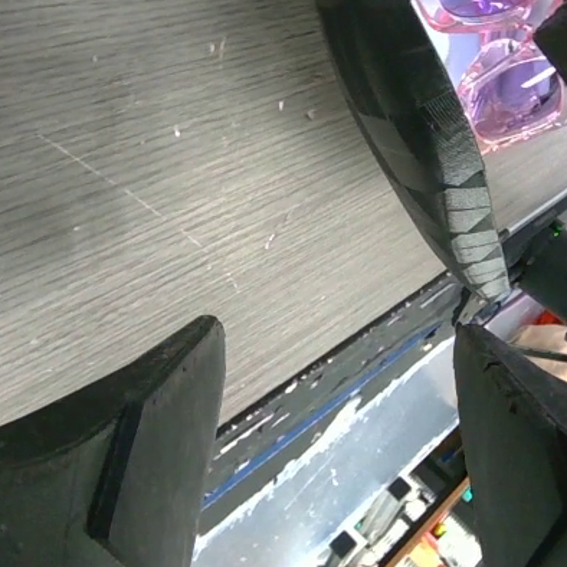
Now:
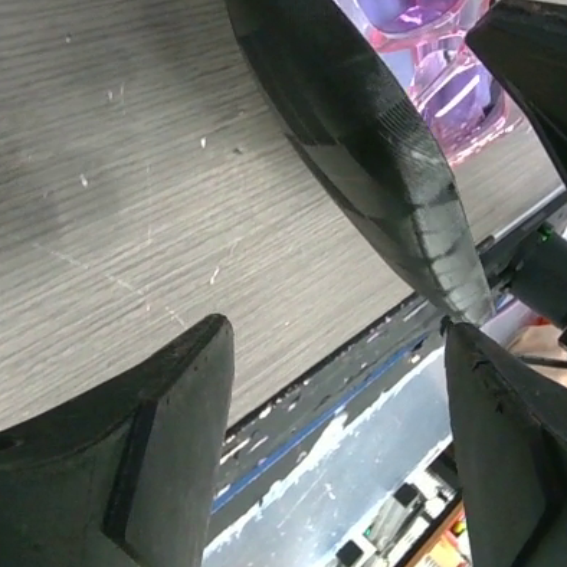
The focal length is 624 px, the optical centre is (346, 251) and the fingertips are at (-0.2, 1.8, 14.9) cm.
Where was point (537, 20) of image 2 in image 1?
out of view
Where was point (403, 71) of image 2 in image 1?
[467, 53]
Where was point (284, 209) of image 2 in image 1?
[338, 180]
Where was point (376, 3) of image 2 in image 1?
out of view
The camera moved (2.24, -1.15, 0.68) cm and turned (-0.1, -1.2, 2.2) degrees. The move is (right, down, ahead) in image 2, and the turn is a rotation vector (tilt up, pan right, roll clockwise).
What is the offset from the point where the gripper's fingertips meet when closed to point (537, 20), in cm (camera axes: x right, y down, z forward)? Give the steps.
Match in image 1: out of view, so can't triangulate
Depth by eye ≈ 15.7 cm
Right of the camera = (x − centre x) × depth ÷ focal length = (537 − 346) × 15.7 ÷ 624 = 4.8 cm
Down from the camera = (y − centre y) × depth ÷ focal length = (20 − 251) × 15.7 ÷ 624 = -5.8 cm
Offset = (right, down, depth) − fingertips = (4.8, -5.8, 15.7) − (-0.2, 1.8, 14.9) = (5.0, -7.6, 0.8) cm
If I closed now, would that point be between the fingertips? no
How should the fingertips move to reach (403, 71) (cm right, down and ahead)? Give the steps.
Match in image 1: (467, 53)
Lens distortion: small
Corrected for the turn = (467, 53) rotated by (0.1, 1.2, -2.2) degrees = (473, 46)
Shift in x = 473 − 403 = 70 px
Pixels from centre = 473 − 346 = 127 px
Depth = (focal length × move right − pixels from centre × move ahead) ÷ shift = (624 × 2.24 − 127 × 0.68) ÷ 70 = (1397.76 − 86.36) ÷ 70 = 1311.4 ÷ 70 = 18.7 cm
Right of the camera = (x − centre x) × depth ÷ focal length = (403 − 346) × 18.7 ÷ 624 = 1.7 cm
Down from the camera = (y − centre y) × depth ÷ focal length = (71 − 251) × 18.7 ÷ 624 = -5.4 cm
Offset = (right, down, depth) − fingertips = (1.7, -5.4, 18.7) − (-0.2, 1.8, 14.9) = (1.9, -7.2, 3.8) cm
If I closed now, would that point be between the fingertips? no
